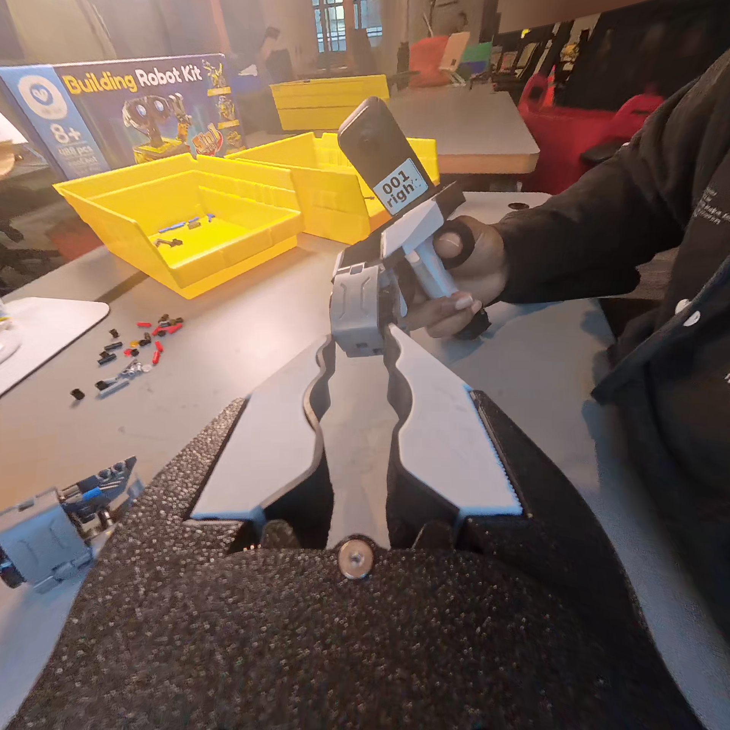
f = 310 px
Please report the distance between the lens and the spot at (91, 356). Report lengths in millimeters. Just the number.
325
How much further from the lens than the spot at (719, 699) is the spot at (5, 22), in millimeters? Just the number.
261
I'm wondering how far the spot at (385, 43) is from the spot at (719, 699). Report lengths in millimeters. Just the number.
5398
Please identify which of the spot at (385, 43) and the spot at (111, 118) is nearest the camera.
spot at (111, 118)
